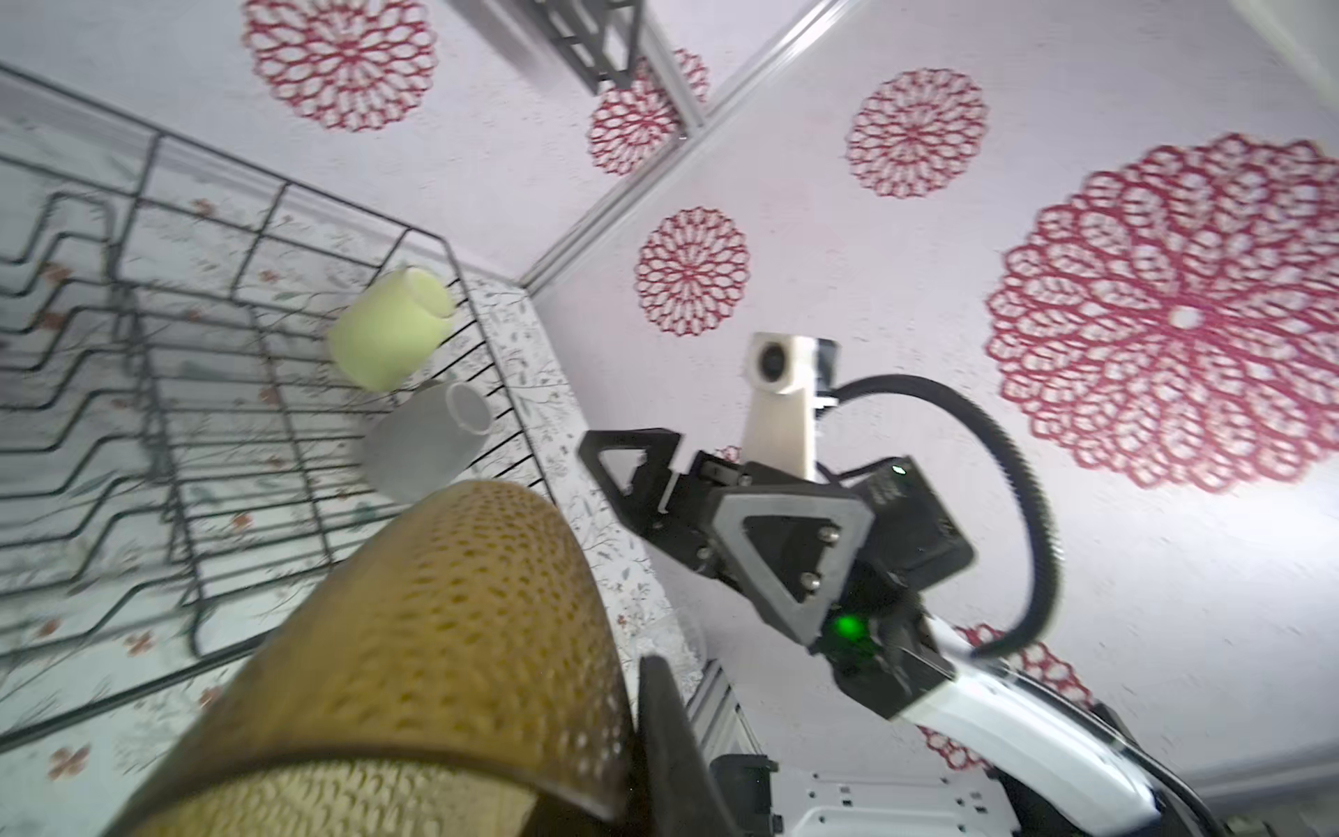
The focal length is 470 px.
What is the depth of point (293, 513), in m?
0.377
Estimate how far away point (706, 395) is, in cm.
80.3
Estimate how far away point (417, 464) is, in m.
0.409
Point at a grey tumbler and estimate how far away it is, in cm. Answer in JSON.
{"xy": [423, 448], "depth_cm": 40.1}
